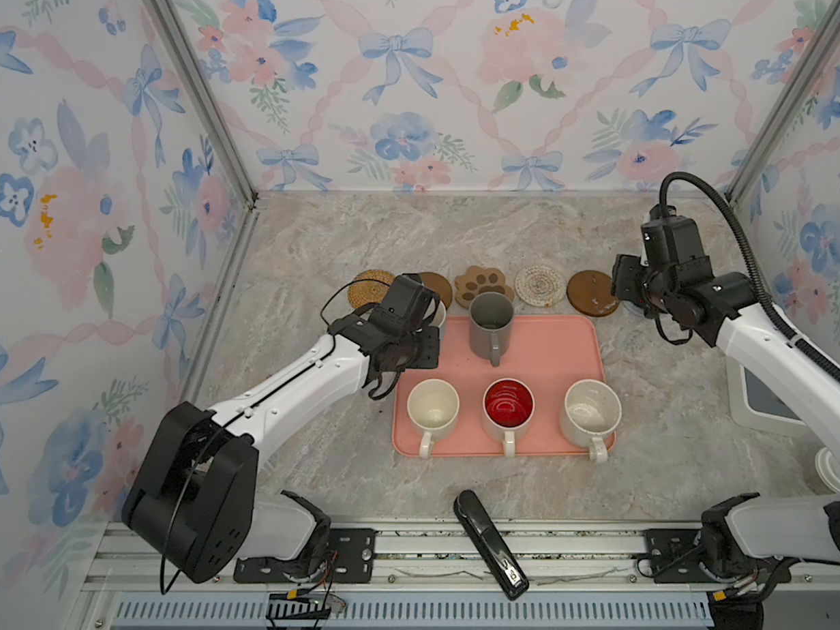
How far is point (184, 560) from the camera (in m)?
0.417
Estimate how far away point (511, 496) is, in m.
0.812
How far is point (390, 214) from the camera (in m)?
1.194
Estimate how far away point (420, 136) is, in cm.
114.4
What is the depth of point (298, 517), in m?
0.632
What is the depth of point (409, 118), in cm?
110.5
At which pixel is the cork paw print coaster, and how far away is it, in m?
(470, 284), 1.063 m
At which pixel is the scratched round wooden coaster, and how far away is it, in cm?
(591, 292), 105.0 cm
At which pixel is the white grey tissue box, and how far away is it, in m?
(748, 396), 0.852 m
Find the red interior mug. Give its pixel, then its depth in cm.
(509, 403), 88.3 cm
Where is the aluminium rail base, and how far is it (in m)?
(376, 564), 0.756 m
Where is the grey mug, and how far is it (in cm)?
(491, 313), 90.9 cm
